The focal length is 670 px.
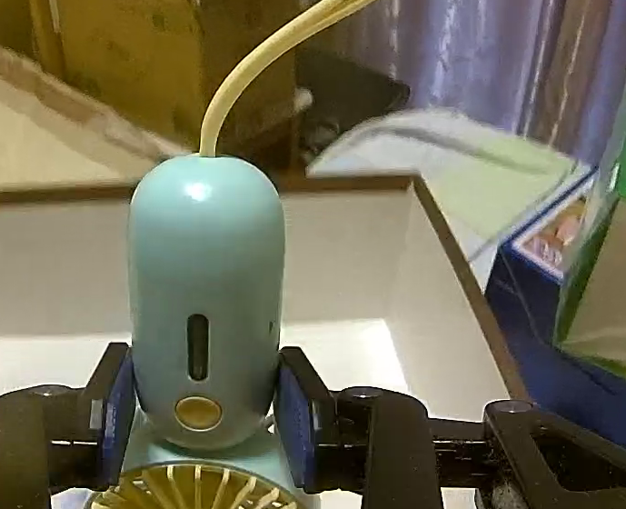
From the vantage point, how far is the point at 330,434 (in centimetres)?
10.0

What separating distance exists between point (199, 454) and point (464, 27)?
4.995ft

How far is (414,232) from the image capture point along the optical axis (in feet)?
1.240

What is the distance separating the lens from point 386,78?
1683 mm

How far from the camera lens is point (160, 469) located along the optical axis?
0.117 m

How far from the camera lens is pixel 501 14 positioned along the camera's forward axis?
141.4 cm

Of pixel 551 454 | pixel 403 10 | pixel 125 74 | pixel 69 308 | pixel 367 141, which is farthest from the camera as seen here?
pixel 403 10

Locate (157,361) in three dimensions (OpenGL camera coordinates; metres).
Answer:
(-0.027, -0.019, -0.116)

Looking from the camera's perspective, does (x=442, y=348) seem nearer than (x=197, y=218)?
No

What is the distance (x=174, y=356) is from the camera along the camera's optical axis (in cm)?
11.4

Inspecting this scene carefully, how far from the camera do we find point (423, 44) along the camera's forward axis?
1592 mm

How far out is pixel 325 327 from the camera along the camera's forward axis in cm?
43.2

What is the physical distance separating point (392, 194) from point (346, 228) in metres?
0.033

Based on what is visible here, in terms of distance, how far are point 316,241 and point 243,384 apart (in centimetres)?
27.0

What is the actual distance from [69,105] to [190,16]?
31.6cm

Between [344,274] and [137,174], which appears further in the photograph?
[137,174]

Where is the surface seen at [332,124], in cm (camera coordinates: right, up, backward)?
(4.7, 28.4, -147.2)
